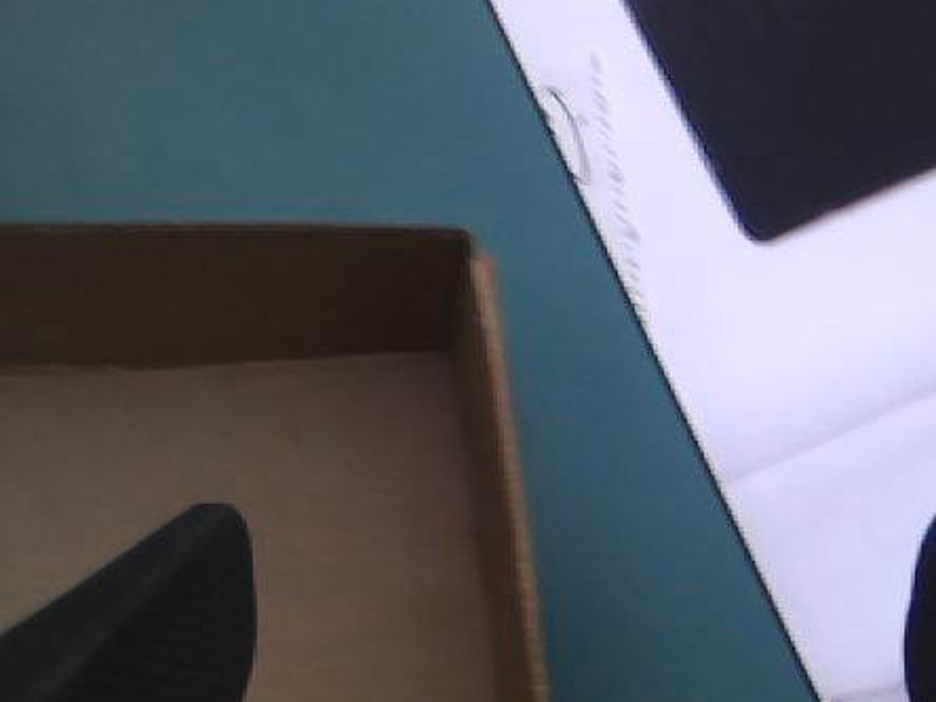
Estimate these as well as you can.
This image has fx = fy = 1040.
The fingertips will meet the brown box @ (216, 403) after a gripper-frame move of 118 mm to the left, 76 mm down and 205 mm forward.
